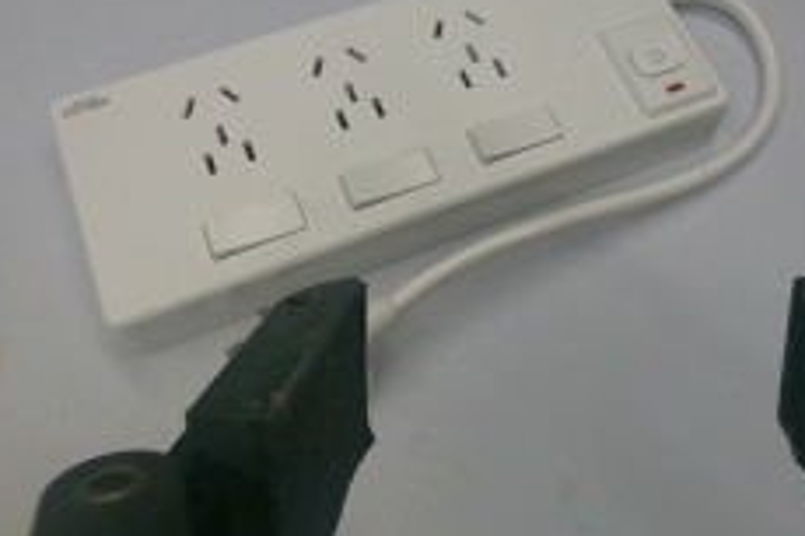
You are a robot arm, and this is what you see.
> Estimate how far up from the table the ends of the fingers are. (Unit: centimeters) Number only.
13.1
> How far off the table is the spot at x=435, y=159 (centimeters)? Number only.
2.4
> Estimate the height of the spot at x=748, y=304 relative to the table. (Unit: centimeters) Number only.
0.0
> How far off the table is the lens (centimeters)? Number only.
23.7
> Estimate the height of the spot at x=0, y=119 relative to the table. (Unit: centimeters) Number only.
0.0
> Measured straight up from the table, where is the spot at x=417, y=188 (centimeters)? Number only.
2.5
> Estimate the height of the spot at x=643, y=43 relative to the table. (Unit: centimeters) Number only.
2.7
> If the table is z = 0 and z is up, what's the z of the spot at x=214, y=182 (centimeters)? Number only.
2.4
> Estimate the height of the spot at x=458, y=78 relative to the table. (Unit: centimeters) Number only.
2.4
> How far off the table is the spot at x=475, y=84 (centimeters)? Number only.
2.4
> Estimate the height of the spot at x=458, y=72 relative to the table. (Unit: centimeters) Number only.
2.4
